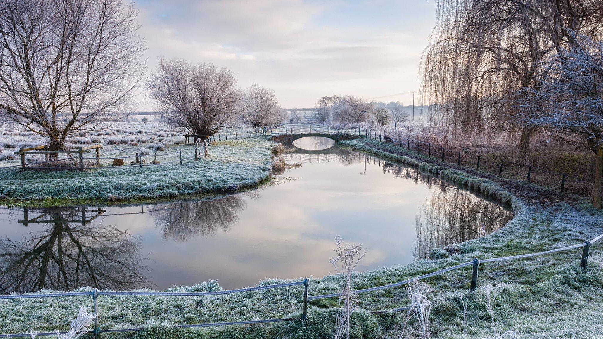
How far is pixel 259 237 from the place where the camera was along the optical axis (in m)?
9.53

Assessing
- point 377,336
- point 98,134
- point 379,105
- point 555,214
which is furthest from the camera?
point 379,105

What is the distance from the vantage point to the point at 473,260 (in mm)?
4524

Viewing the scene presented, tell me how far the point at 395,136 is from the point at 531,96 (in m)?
20.9

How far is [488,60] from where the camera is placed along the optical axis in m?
11.1

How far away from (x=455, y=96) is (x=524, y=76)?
6.80 ft

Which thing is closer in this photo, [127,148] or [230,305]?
[230,305]

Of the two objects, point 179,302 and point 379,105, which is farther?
point 379,105

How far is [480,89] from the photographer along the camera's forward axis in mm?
11496

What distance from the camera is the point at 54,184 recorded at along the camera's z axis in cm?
1293

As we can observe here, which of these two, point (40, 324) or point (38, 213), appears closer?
point (40, 324)

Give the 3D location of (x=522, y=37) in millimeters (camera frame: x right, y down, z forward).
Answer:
(6830, -4085, 10325)

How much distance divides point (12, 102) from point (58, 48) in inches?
109

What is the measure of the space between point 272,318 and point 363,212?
7.76m

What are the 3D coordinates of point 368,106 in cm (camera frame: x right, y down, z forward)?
(1247, -1170, 6237)

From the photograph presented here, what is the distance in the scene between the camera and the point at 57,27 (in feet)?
44.4

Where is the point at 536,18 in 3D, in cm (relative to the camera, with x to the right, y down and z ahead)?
(690, -443, 984)

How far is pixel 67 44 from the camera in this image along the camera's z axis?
13.8m

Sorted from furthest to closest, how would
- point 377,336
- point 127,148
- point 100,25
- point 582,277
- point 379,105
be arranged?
point 379,105
point 127,148
point 100,25
point 582,277
point 377,336

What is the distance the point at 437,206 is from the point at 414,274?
686 centimetres

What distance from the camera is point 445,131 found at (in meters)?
13.6

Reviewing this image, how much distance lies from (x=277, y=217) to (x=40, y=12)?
12.2 m

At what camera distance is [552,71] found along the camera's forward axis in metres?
8.03
